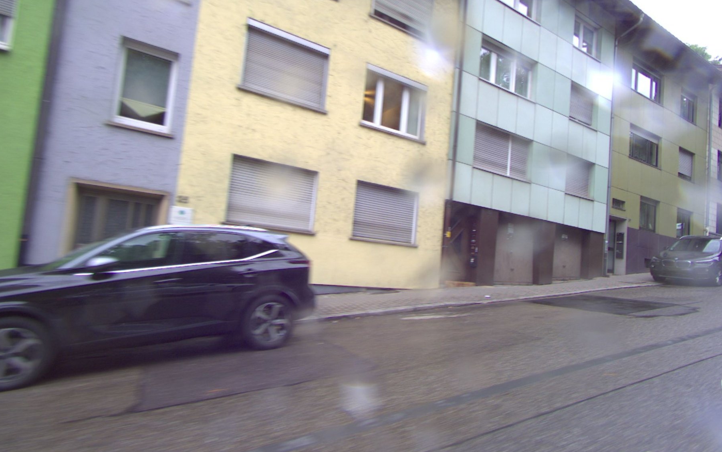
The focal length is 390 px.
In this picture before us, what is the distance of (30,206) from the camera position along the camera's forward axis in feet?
21.2

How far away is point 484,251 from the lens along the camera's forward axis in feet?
39.3

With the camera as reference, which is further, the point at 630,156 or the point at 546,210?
the point at 630,156

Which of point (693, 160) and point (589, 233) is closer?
point (589, 233)

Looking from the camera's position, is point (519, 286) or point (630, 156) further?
point (630, 156)

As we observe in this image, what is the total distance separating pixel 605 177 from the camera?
1542 cm

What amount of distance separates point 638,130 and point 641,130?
12.8 inches

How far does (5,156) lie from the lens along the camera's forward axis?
20.5 ft

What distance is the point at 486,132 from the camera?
12247 millimetres

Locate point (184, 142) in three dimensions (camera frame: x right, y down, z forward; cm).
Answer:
(-344, -157, 769)

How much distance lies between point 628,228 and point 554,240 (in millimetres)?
4582

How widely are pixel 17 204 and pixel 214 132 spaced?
3.40 m

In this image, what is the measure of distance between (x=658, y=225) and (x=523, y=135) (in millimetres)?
9547

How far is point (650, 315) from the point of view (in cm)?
702

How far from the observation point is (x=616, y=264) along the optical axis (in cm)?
1613

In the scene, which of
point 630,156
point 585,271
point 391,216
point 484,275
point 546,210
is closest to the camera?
point 391,216

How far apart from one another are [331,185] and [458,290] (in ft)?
13.2

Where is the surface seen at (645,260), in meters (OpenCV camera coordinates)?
(10.14, 1.20, 14.12)

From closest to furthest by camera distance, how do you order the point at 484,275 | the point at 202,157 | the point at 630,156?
the point at 202,157 → the point at 484,275 → the point at 630,156

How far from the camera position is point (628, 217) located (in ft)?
53.8

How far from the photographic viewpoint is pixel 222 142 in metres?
8.06

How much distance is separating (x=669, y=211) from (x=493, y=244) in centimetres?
1148

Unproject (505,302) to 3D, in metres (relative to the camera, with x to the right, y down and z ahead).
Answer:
(3.20, 1.62, 8.77)
